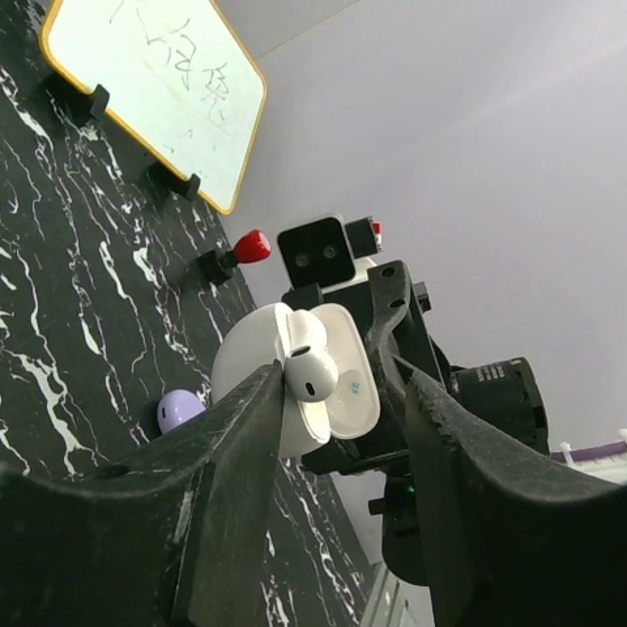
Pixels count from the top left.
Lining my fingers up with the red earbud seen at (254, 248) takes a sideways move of 105 mm left.
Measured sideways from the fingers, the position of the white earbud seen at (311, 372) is 9 mm left.
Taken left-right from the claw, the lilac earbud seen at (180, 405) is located 125 mm left.
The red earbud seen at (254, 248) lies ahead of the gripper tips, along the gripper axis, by 347 mm.
